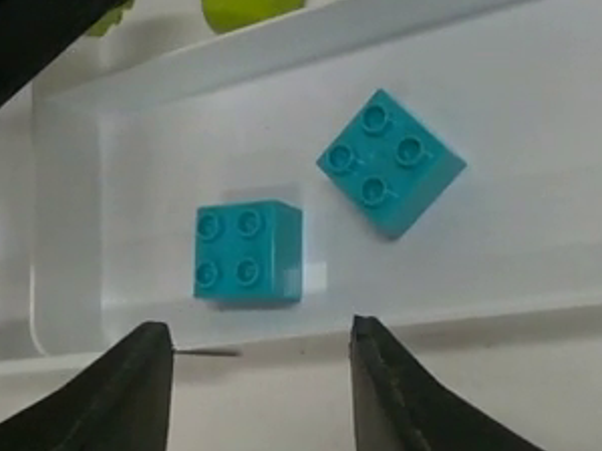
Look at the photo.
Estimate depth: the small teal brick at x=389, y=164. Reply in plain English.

That's 24.0 centimetres.

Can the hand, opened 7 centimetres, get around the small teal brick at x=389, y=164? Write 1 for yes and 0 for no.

1

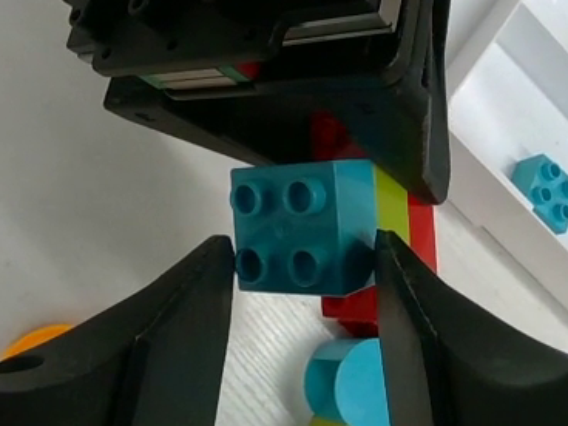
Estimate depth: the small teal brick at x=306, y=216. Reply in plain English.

That's 14.3 centimetres.

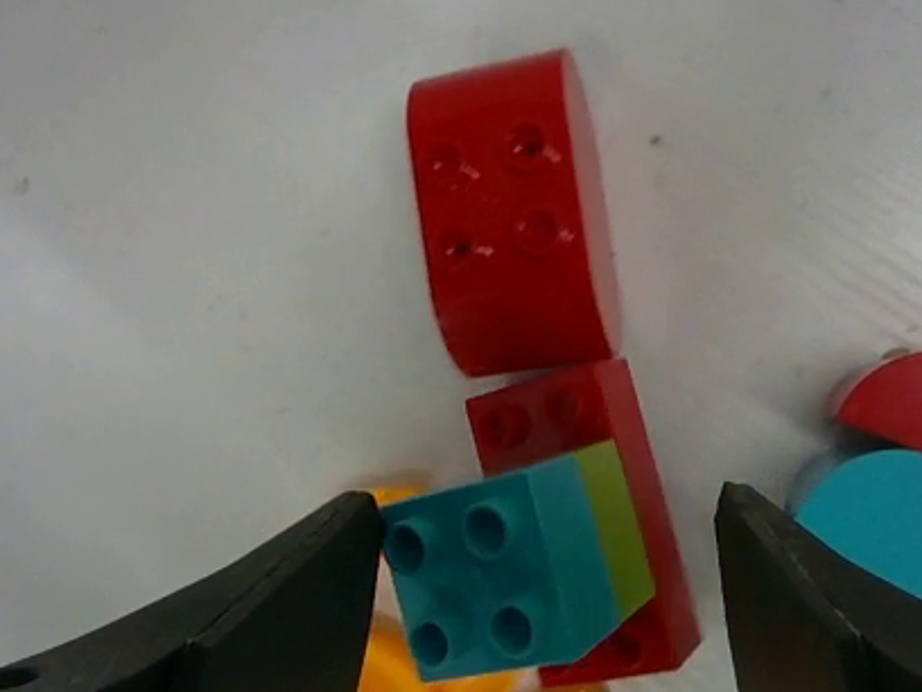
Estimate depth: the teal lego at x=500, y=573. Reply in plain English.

That's 13.7 centimetres.

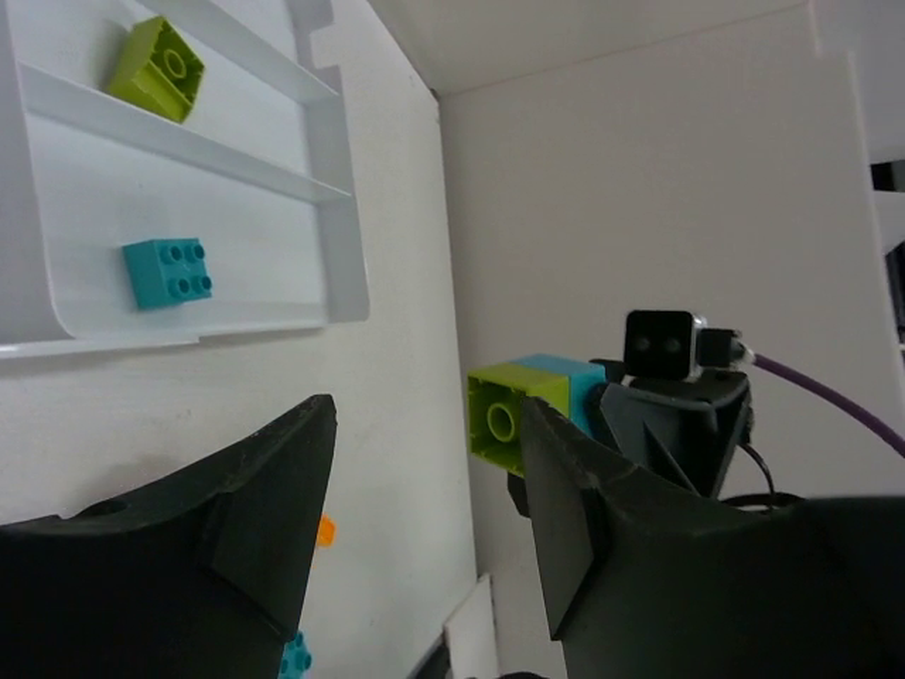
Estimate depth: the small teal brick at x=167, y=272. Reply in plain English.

That's 26.3 centimetres.

